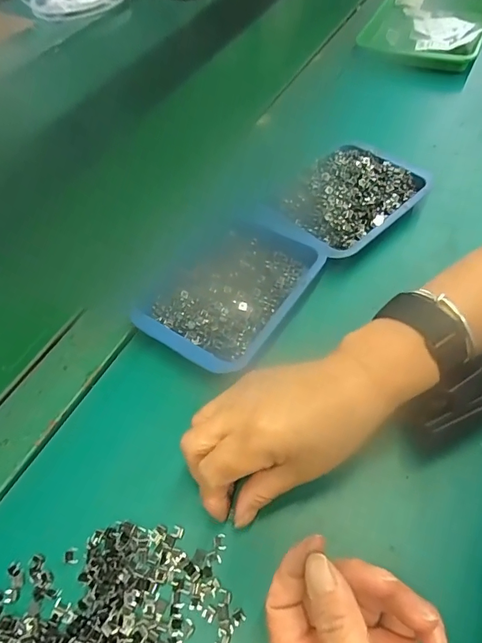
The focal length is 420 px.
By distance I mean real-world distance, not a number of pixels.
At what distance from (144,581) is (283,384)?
0.14 metres

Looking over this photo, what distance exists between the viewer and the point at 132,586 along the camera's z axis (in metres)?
0.25

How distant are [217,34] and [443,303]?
86.5 cm

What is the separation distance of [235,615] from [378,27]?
0.72 metres

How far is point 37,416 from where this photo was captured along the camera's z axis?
1.052 feet

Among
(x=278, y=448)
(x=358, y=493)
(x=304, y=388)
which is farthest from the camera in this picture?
(x=358, y=493)

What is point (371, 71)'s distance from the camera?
0.59 metres

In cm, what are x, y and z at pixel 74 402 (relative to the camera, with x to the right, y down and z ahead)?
(-12.9, 6.3, 33.0)

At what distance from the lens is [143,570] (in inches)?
10.20

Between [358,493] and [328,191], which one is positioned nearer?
[358,493]

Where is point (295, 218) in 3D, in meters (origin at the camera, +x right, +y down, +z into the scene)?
(0.052, -0.097, 0.403)

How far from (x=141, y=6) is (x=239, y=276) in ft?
2.30

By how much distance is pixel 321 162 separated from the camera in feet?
1.44

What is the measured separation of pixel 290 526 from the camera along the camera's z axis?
0.910 feet

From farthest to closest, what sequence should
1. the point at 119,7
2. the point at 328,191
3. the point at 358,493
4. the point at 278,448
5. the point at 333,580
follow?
the point at 119,7
the point at 328,191
the point at 358,493
the point at 278,448
the point at 333,580

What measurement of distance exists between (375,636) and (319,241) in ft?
0.94

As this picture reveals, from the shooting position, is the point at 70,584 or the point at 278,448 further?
the point at 70,584

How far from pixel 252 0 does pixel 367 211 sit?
2.536 ft

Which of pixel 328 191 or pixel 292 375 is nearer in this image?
pixel 292 375

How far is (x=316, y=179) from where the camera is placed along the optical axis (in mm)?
421

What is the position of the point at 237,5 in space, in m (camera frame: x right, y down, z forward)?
(-0.007, -0.664, 0.892)

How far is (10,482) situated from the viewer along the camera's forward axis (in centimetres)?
29.7

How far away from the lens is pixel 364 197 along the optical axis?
1.322 ft
